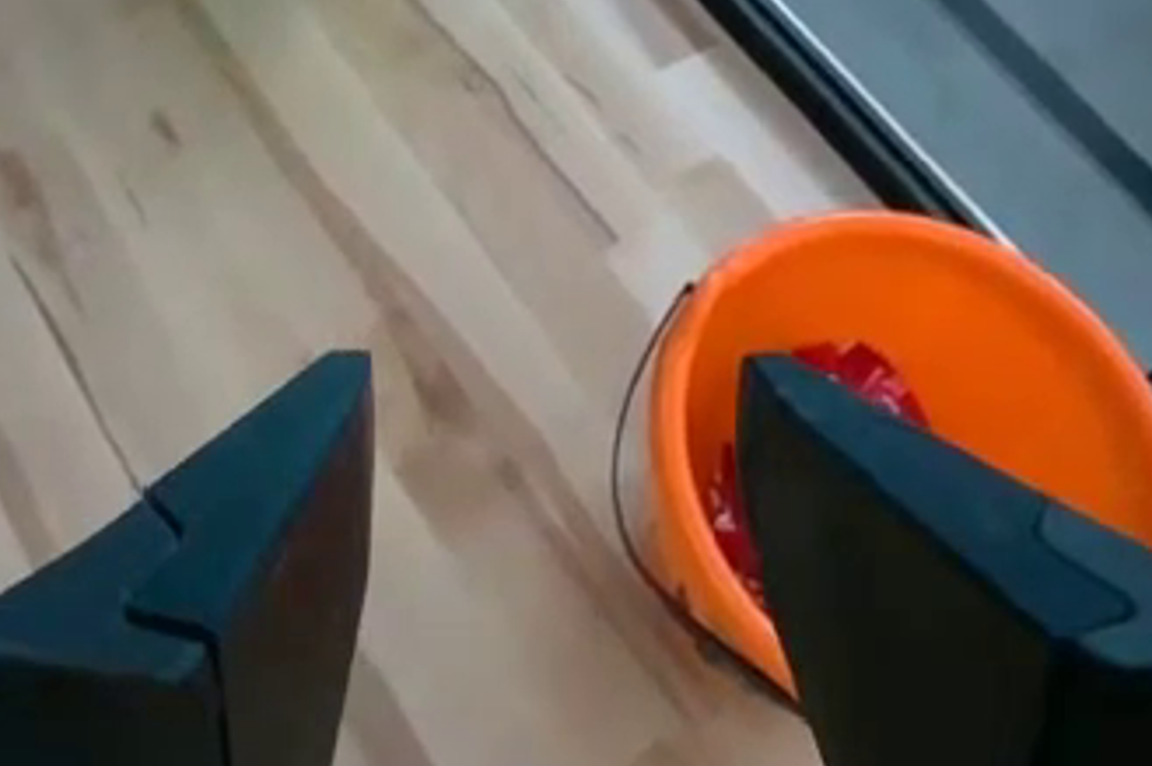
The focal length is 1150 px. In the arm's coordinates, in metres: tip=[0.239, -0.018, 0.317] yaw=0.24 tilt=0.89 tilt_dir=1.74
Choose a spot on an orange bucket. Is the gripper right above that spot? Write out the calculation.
Orange bucket: pixel (891, 281)
Where the gripper would land: (422, 761)
Offset right in the picture ~ 0.154 m
Offset up in the picture ~ 0.144 m
Picture right, in the arm's axes = (cos(yaw), sin(yaw)) = (cos(0.24), sin(0.24)) = (0.971, 0.238)
Picture up, in the arm's axes = (-sin(yaw), cos(yaw)) = (-0.238, 0.971)
Move = offset right * picture right + offset up * picture up = 0.154 * (0.971, 0.238) + 0.144 * (-0.238, 0.971) = (0.115, 0.176) m
Goal = tip + move = (0.239, -0.018) + (0.115, 0.176) = (0.354, 0.158) m
Distance to move = sqrt(0.115**2 + 0.176**2) = 0.210 m
Lined up (within 0.02 m)? 0.210 >= 0.02, so no
